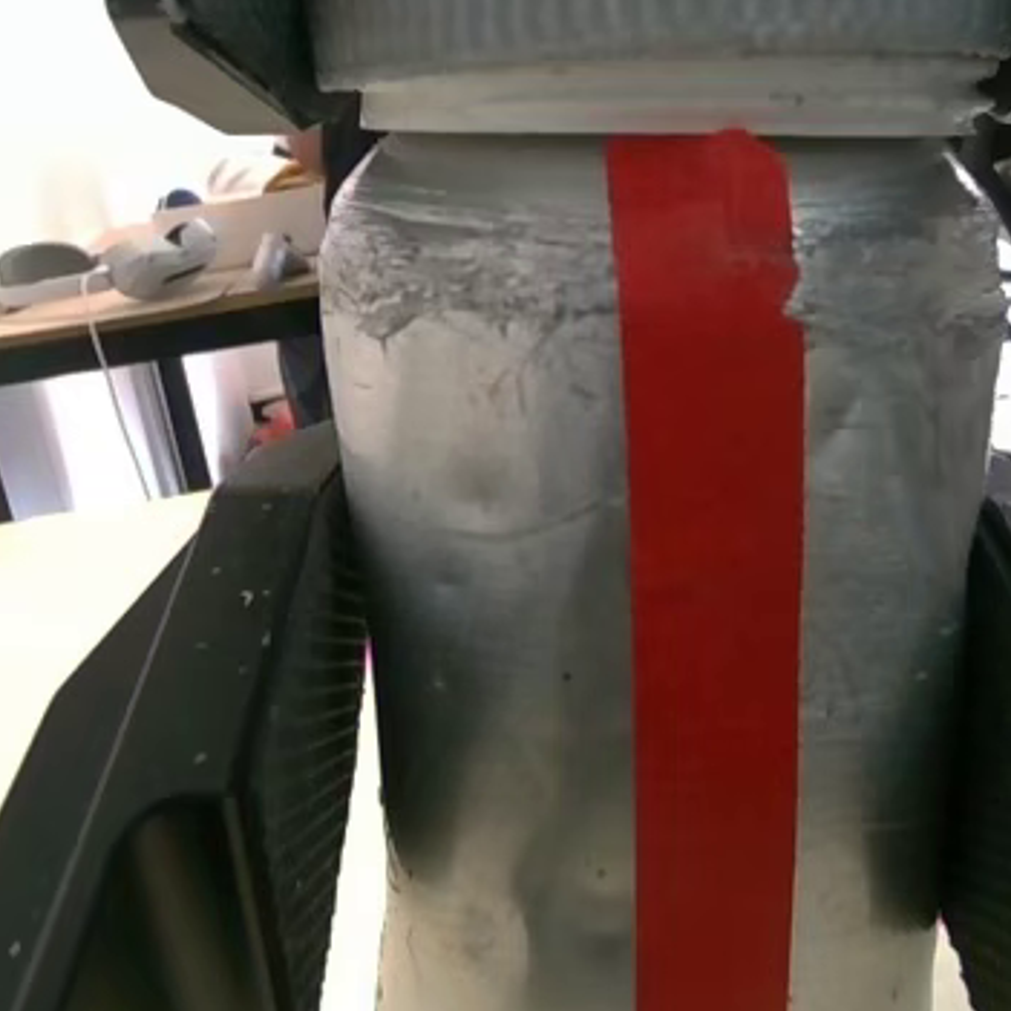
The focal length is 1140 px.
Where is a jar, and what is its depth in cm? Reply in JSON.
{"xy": [643, 643], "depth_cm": 6.7}
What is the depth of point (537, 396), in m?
0.066
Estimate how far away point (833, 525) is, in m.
0.067
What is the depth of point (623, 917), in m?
0.074
